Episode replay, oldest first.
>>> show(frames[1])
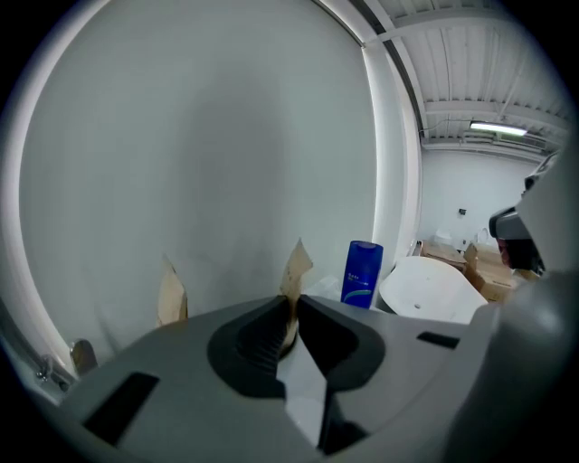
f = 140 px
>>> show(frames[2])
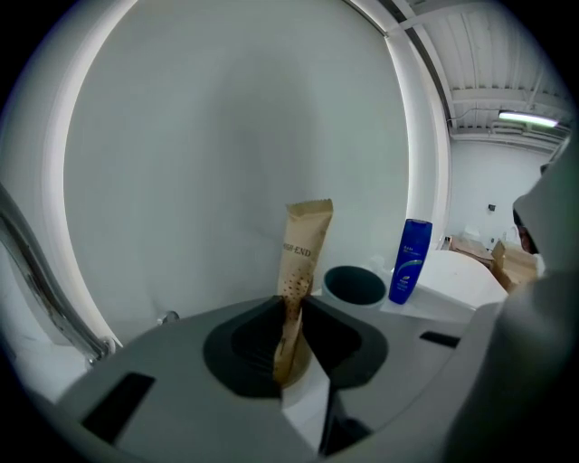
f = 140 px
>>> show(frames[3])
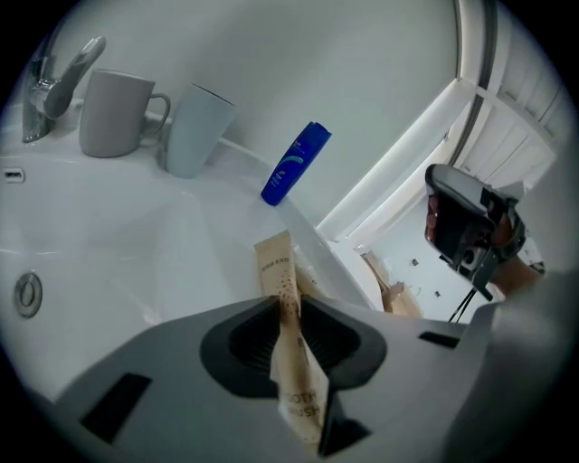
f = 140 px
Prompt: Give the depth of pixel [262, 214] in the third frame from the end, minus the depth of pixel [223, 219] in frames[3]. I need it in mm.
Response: 148

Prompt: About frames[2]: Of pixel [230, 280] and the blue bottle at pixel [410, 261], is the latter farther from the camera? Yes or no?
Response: No

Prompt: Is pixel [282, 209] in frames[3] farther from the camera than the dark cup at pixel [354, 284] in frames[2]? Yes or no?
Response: Yes

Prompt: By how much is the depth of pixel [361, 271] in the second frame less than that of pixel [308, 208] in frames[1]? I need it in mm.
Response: 247

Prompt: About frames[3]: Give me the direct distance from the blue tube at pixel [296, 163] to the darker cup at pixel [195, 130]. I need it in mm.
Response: 165

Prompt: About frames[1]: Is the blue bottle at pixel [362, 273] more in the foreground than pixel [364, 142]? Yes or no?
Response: Yes

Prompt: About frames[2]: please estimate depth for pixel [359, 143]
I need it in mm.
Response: 393

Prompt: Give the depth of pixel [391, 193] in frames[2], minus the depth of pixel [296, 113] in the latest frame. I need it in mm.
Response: 228

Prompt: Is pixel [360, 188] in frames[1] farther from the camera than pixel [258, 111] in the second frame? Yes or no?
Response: Yes

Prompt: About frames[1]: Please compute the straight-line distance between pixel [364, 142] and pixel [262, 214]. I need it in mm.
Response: 742

